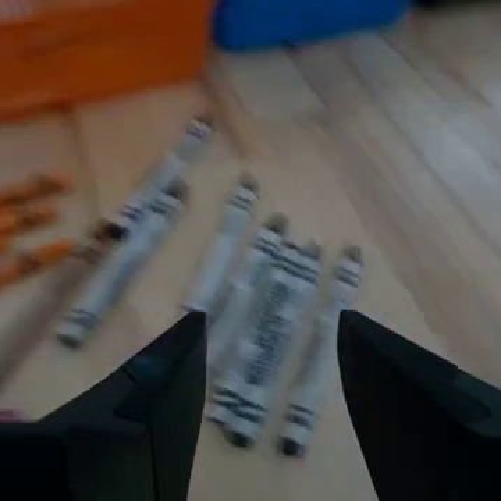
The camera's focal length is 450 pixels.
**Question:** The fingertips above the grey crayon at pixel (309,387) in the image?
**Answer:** yes

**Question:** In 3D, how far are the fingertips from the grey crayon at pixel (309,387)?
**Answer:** 6.6 cm

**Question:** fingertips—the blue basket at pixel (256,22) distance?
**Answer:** 21.7 cm

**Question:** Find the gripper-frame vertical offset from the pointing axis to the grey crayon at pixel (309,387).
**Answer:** 4.9 cm down

